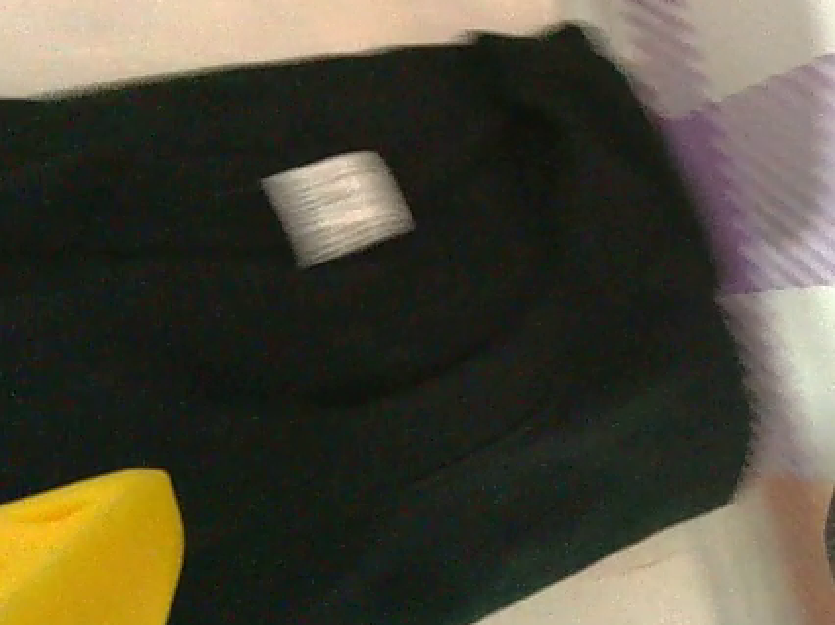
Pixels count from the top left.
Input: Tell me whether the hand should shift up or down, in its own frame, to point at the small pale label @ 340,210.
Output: Down.
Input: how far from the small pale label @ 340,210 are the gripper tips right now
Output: Approx. 0.153 meters.
